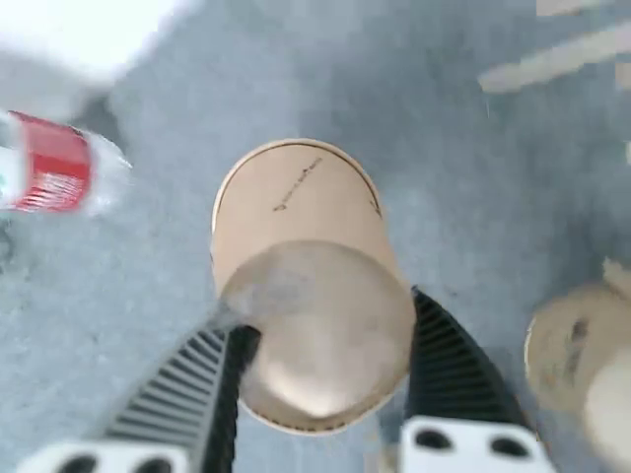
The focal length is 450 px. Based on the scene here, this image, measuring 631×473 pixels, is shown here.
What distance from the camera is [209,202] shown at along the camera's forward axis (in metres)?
0.285

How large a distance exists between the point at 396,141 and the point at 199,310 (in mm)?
161

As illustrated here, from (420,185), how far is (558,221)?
0.226 feet

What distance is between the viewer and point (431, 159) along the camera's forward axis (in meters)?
0.241

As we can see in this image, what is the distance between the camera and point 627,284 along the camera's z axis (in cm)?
21.1

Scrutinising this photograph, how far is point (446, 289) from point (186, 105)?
0.193 m

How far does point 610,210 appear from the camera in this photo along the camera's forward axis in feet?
0.707

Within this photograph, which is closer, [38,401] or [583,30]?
[583,30]

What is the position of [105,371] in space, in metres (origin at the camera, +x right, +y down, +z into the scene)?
(-0.135, 0.095, 0.305)

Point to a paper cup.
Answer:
(297,218)

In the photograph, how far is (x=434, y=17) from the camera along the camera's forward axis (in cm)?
23.9

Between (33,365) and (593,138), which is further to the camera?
(33,365)

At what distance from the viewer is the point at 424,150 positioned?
0.794 ft

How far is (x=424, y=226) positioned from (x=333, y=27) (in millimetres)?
124

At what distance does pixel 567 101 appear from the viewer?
0.732ft

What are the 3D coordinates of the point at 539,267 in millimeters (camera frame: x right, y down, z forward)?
(118, 18, 226)

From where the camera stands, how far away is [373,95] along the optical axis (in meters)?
0.252
